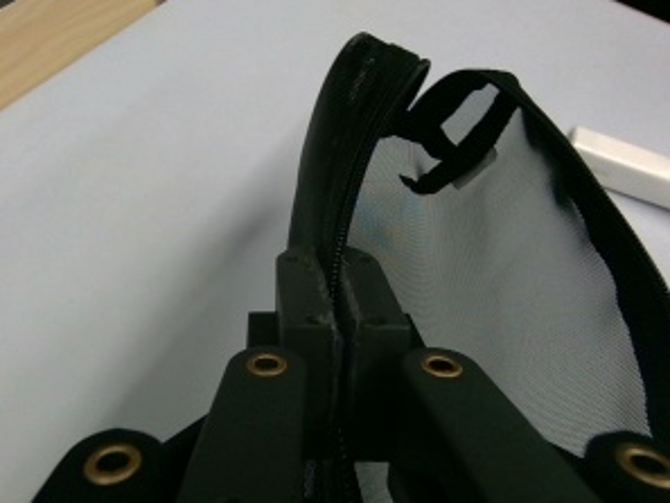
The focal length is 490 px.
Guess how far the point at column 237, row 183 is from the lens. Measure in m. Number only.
0.246

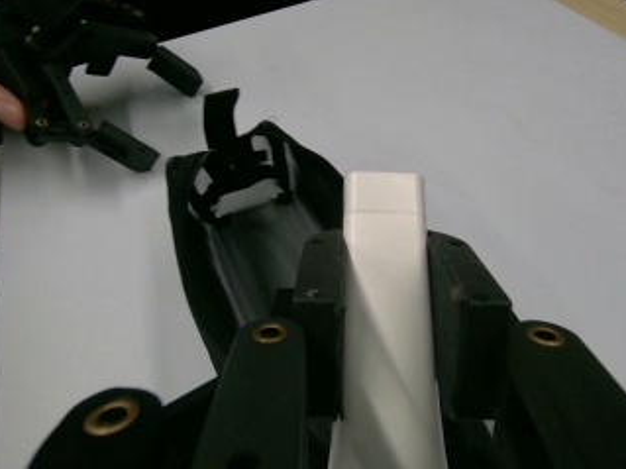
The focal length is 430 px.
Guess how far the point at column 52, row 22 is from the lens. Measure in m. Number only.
0.283

